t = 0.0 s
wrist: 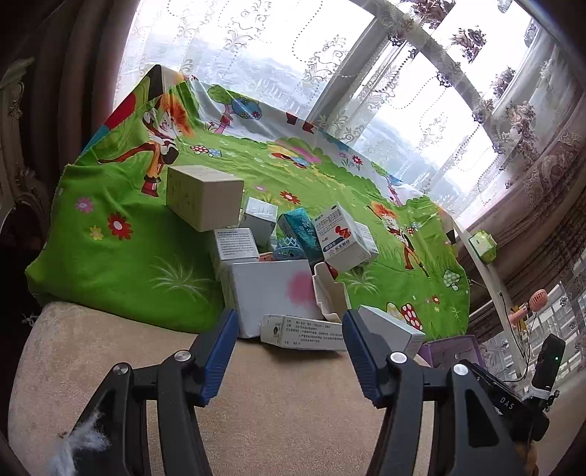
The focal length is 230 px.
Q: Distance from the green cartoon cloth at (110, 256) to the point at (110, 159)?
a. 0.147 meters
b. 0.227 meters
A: a.
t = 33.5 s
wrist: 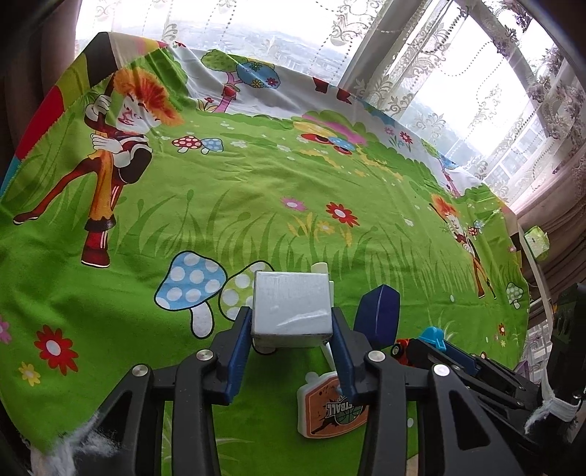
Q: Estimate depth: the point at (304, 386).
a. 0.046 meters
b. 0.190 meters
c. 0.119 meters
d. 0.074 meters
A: c.
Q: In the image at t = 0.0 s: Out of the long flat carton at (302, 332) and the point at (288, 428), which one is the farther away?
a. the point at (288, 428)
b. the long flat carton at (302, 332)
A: b.
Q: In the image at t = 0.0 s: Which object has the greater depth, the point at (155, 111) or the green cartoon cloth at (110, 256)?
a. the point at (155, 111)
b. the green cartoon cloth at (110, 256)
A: a.
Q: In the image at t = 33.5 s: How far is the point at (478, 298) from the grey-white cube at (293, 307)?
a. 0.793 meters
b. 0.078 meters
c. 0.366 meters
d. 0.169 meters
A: c.
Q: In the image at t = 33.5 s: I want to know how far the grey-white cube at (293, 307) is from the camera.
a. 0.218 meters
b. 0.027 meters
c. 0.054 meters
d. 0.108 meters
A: d.
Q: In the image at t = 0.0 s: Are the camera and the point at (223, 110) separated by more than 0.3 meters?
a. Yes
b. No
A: a.
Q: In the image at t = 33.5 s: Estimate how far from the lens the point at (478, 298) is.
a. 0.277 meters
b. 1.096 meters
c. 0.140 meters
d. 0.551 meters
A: a.
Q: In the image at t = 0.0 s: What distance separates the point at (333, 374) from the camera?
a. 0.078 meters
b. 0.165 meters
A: b.
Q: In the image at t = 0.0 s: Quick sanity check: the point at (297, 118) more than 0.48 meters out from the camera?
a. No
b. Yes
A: b.
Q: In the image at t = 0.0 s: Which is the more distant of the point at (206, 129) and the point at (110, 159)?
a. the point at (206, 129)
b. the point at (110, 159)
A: a.
